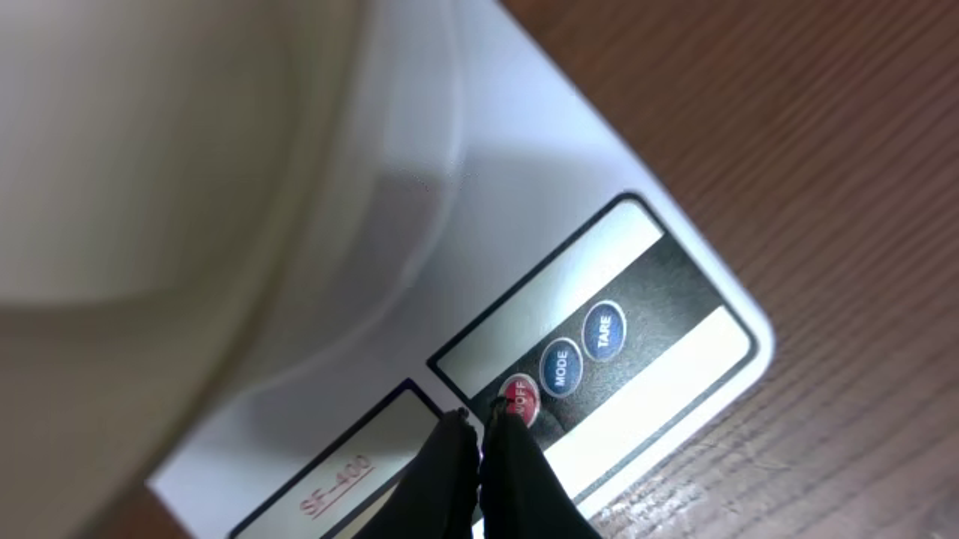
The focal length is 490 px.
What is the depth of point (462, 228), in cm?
12.1
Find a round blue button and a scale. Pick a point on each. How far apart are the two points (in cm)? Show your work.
Round blue button: pixel (604, 324), depth: about 12.3 cm
Scale: pixel (574, 309), depth: about 12.3 cm
Offset in the image plane: about 0.9 cm
Depth offset = 12.3 - 12.3 = 0.0 cm
Total distance = sqrt(offset in the image plane^2 + depth offset^2) = sqrt(0.9^2 + 0.0^2) = 0.9 cm
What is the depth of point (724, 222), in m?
0.140
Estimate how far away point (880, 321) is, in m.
0.137
